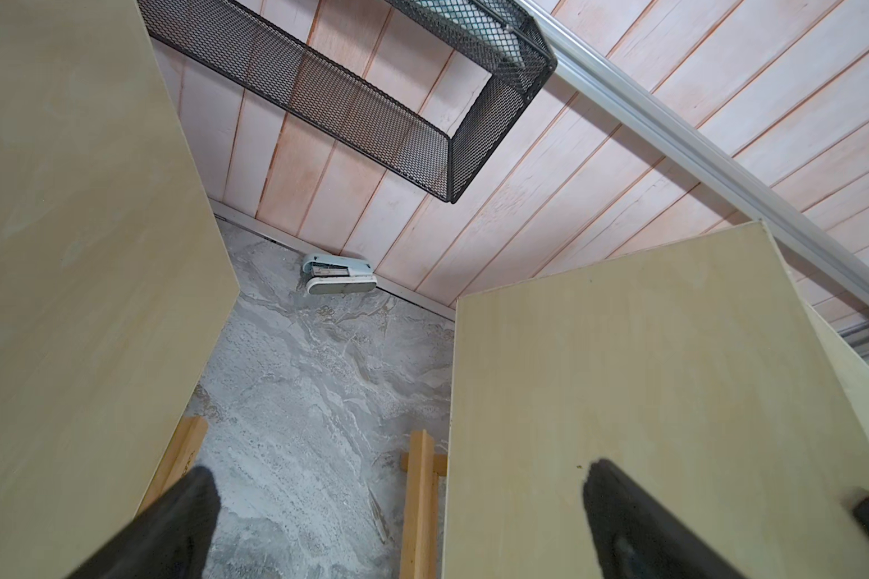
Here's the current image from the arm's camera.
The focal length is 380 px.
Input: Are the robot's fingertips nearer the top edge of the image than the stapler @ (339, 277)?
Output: No.
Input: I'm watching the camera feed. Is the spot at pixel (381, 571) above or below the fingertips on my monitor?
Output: In the image, the spot at pixel (381, 571) is below the fingertips.
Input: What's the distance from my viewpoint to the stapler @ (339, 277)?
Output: About 20.2 inches from the camera.
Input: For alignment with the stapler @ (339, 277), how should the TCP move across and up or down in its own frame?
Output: Shift 3.3 inches left and 6.2 inches down.
